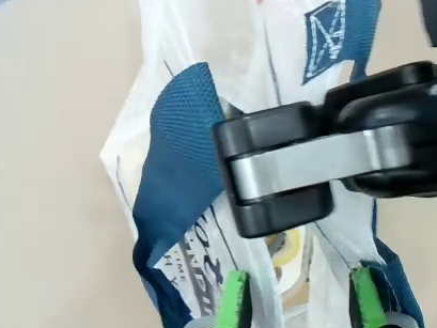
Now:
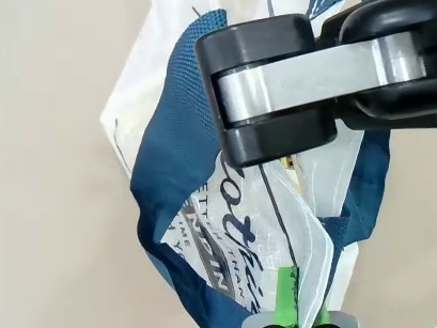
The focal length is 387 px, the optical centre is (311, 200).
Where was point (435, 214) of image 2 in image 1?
[427, 249]
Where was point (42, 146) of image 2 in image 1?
[44, 175]
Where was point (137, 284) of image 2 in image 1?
[134, 313]
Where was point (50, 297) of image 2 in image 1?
[49, 322]
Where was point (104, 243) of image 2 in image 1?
[102, 272]
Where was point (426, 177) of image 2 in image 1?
[419, 214]
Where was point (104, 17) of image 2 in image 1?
[107, 50]
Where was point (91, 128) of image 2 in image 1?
[92, 160]
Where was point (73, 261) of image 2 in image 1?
[72, 288]
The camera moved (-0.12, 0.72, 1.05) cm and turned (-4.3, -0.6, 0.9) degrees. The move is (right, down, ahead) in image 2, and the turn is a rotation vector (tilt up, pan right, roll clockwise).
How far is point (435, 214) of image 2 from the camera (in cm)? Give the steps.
Match in image 1: (427, 249)
Lens distortion: too large to triangulate
Depth by eye ≈ 44.6 cm
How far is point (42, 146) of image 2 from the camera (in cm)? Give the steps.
Match in image 1: (44, 175)
Lens distortion: too large to triangulate
Depth by eye ≈ 31.0 cm
